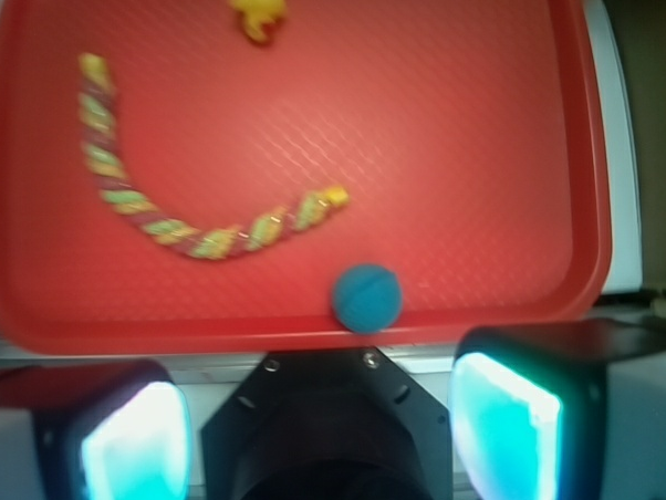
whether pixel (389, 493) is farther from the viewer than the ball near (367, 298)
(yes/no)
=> no
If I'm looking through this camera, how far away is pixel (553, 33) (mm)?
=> About 244 mm from the camera.
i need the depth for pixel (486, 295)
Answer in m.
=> I'd estimate 0.236 m.
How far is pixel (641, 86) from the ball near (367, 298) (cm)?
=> Around 25.0 cm, point to point.
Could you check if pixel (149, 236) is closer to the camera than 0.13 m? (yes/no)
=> no
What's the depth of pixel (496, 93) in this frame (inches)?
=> Roughly 9.5 in from the viewpoint.
